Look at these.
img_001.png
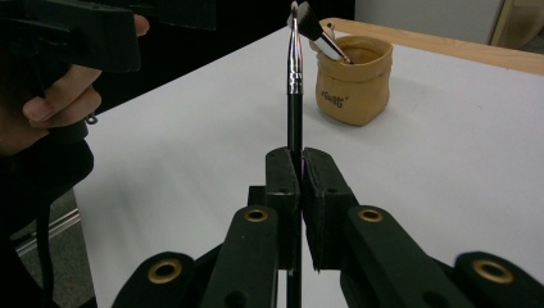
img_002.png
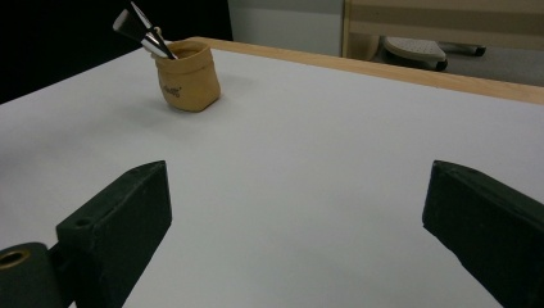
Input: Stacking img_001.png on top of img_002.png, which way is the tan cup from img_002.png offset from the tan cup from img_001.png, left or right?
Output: left
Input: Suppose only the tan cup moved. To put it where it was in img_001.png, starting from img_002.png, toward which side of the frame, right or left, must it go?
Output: right
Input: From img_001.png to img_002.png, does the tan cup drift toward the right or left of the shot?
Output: left
